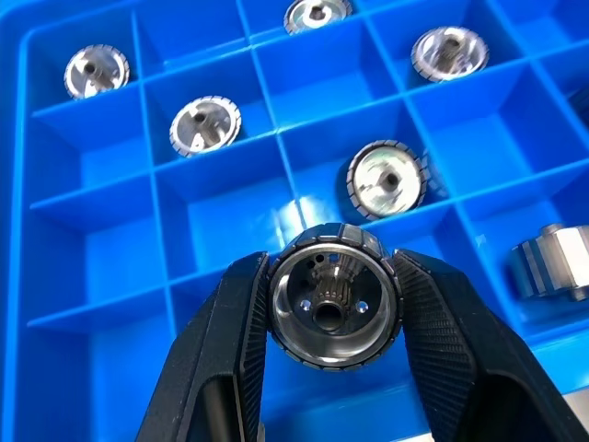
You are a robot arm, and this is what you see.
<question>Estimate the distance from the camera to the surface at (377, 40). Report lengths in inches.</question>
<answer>around 6.2 in</answer>
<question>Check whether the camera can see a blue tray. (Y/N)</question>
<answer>Y</answer>
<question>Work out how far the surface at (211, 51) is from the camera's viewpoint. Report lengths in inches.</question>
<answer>around 7.7 in</answer>
